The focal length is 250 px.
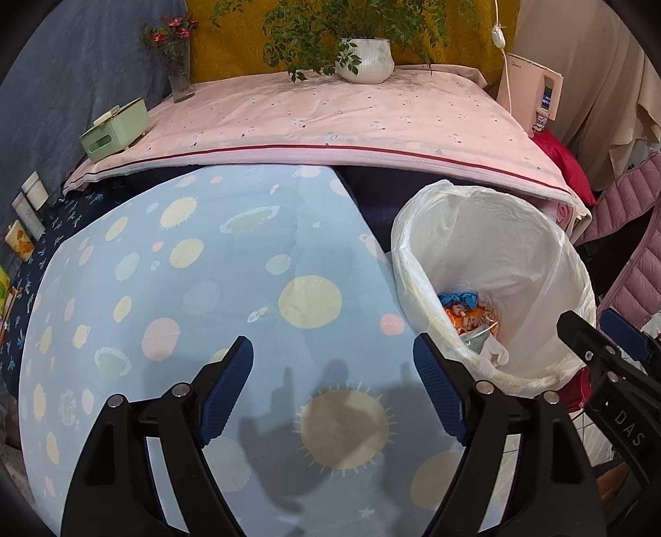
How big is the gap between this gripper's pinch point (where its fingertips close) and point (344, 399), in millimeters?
66

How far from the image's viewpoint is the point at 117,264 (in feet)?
0.844

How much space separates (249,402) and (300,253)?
0.470 ft

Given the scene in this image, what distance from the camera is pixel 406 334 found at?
186 mm

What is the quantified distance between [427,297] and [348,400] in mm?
98

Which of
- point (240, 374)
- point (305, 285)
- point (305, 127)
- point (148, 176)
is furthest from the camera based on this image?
point (148, 176)

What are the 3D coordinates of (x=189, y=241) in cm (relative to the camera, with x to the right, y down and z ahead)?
(-16.9, -3.2, 26.8)

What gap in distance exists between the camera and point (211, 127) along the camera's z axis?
0.415 meters

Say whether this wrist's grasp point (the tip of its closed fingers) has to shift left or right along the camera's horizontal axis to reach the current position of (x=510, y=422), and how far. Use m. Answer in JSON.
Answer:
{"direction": "right", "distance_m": 0.059}

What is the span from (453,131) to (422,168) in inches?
4.97

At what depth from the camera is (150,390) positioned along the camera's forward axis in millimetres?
164

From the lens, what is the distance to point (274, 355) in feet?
0.608

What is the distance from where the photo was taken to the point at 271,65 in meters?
0.532

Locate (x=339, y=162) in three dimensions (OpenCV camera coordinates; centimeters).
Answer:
(1.2, -14.7, 33.4)

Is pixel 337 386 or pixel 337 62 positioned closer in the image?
pixel 337 386

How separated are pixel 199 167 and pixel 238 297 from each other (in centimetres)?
29.7

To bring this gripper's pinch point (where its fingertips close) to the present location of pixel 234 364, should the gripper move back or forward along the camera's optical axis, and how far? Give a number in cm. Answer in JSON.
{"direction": "back", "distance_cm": 4.0}

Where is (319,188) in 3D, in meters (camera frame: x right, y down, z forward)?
(-0.014, -0.100, 0.306)

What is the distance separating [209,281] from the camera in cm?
23.1

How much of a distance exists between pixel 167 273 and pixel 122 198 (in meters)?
0.581

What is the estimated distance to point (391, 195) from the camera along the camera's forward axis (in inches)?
21.09

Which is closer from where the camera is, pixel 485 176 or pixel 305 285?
pixel 305 285

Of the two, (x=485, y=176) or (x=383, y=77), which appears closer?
(x=485, y=176)

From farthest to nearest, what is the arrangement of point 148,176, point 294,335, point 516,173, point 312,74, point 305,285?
point 312,74 → point 148,176 → point 516,173 → point 305,285 → point 294,335

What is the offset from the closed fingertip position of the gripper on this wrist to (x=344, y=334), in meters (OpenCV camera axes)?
(0.011, 0.016, 0.061)

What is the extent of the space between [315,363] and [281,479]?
94mm

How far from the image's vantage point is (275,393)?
167 mm
